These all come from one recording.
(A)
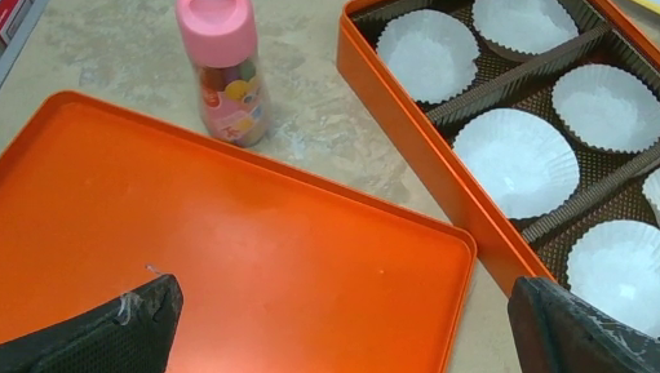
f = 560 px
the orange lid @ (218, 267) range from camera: 14.6 inches
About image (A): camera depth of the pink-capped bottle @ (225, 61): 12.9 inches
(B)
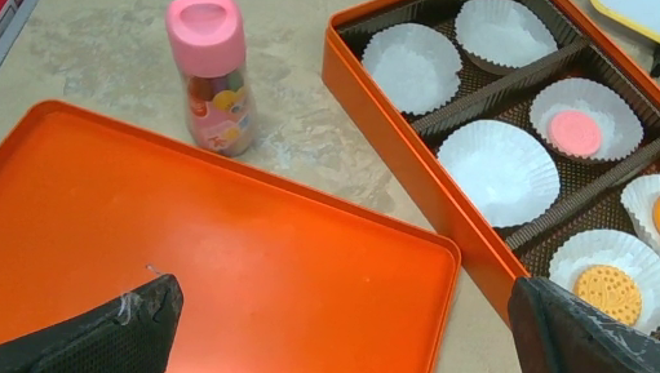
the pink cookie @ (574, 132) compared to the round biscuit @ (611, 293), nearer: The round biscuit
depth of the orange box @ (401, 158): 15.6 inches
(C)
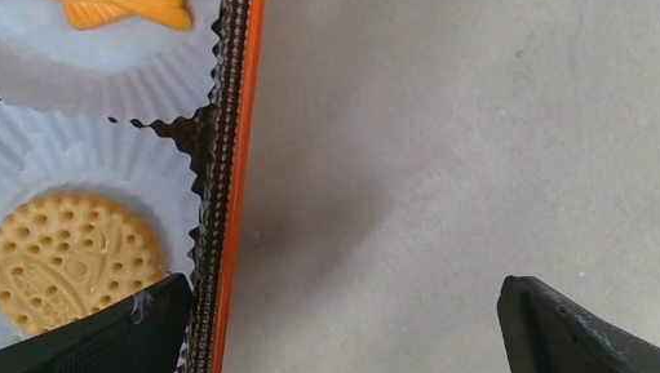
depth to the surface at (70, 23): 6.3 inches
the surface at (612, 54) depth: 8.1 inches
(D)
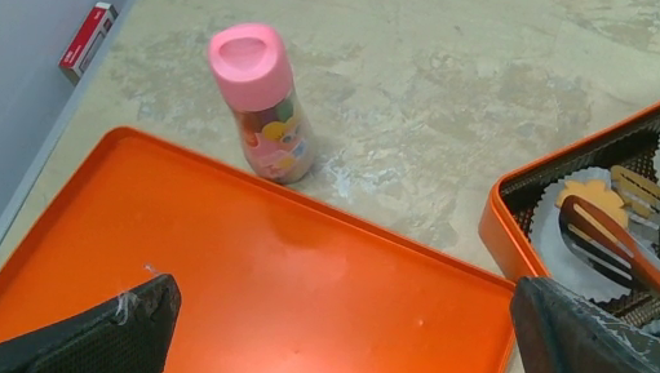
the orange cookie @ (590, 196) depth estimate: 13.3 inches
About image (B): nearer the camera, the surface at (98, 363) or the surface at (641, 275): The surface at (98, 363)
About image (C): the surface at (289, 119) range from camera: 7.4 inches
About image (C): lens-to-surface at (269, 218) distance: 7.5 inches
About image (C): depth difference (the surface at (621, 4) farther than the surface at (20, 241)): 1.4 inches
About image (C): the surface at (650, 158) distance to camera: 8.5 inches
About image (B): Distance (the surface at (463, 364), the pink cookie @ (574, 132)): 8.2 inches
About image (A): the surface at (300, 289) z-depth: 14.4 inches
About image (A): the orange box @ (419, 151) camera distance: 15.2 inches
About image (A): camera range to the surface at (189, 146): 16.2 inches
